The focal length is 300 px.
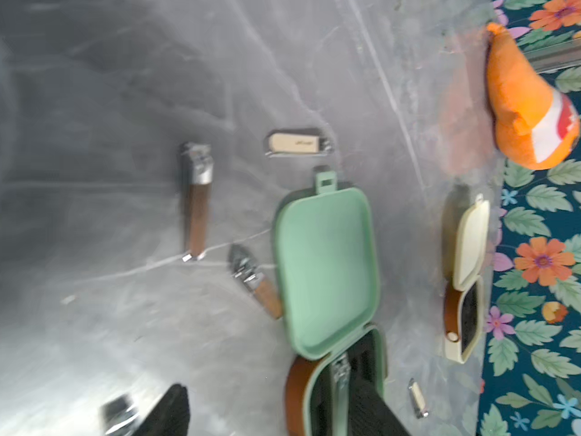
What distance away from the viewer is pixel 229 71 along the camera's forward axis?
0.17m

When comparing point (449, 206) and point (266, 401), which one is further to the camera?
point (449, 206)

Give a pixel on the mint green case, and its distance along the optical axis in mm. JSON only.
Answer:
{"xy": [326, 271], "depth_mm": 240}

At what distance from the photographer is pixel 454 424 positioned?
1.659 feet

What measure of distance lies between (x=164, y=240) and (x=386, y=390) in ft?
0.97

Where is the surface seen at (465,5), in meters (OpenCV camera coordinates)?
(0.231, -0.263, 0.419)

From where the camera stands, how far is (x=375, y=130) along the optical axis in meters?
0.28

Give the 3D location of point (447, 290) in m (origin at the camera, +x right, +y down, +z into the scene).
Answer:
(0.222, 0.098, 0.440)

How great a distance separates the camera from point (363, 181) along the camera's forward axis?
0.27 m

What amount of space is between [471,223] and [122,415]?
0.43 metres

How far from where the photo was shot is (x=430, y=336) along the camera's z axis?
16.04 inches

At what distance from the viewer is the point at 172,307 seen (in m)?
0.15

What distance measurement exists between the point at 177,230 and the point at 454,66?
1.365 feet

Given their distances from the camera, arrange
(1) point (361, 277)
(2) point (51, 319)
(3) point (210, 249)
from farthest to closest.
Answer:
(1) point (361, 277) > (3) point (210, 249) > (2) point (51, 319)

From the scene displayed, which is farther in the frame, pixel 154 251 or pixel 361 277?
pixel 361 277

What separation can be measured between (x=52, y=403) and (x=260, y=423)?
5.04 inches

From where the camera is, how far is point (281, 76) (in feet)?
0.65

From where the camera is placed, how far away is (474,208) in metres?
0.41
